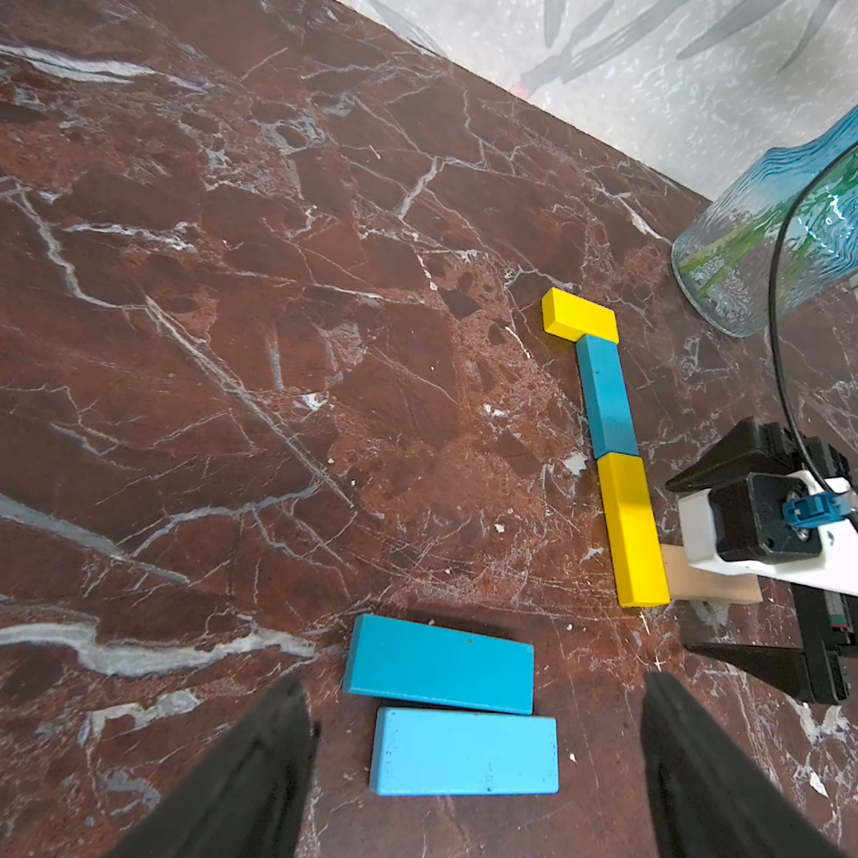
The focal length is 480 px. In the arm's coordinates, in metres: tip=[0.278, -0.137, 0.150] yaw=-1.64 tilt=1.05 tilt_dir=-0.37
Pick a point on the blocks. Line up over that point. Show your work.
Blocks: at (631, 534)
Spot straight below the gripper: (322, 707)
Gap right in the picture: about 0.174 m
Gap up in the picture: about 0.089 m
Picture right, in the arm's axes = (cos(yaw), sin(yaw)) = (cos(-1.64), sin(-1.64)) = (-0.069, -0.998)
Picture up, in the arm's axes = (-sin(yaw), cos(yaw)) = (0.998, -0.069)
Move = gap right * picture right + gap up * picture up = 0.174 * (-0.069, -0.998) + 0.089 * (0.998, -0.069) = (0.077, -0.180) m
Goal = tip + move = (0.278, -0.137) + (0.077, -0.180) = (0.355, -0.317) m
Length of the move = sqrt(0.077^2 + (-0.180)^2) = 0.196 m
Lined up before the move (within 0.02 m)? 0.196 >= 0.02, so no
